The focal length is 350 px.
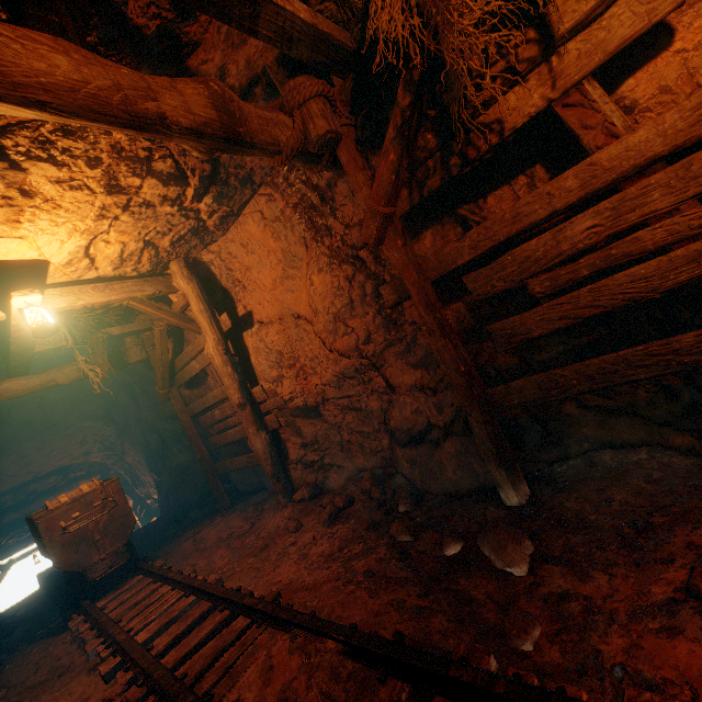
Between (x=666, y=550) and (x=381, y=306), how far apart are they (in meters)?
3.12

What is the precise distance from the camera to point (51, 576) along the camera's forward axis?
7496mm

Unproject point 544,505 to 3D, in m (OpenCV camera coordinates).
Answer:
(1.64, 1.31, 2.97)

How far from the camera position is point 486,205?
10.6ft

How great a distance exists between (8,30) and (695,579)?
13.5ft

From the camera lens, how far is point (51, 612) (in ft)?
21.2

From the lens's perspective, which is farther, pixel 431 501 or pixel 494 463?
pixel 431 501

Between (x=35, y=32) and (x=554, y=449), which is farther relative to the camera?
(x=554, y=449)

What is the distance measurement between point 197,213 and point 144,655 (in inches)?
191

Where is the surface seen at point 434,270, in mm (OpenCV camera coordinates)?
(773, -742, 3232)

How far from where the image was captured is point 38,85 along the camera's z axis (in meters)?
1.73

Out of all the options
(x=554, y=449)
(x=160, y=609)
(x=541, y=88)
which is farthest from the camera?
(x=160, y=609)

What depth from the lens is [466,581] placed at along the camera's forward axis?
8.36ft

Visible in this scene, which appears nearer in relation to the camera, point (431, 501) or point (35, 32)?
point (35, 32)

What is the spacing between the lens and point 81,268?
4820 mm

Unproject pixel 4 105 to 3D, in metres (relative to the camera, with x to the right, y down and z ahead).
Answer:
(-1.71, -1.21, 1.73)

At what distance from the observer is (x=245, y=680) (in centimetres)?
231

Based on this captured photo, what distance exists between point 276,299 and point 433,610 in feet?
14.7

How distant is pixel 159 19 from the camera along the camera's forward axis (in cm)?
246

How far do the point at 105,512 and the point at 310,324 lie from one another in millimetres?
3965

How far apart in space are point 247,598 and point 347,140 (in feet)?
13.8

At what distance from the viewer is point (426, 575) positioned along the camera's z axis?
107 inches

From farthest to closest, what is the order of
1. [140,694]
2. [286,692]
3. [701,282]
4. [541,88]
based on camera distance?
[140,694], [541,88], [701,282], [286,692]
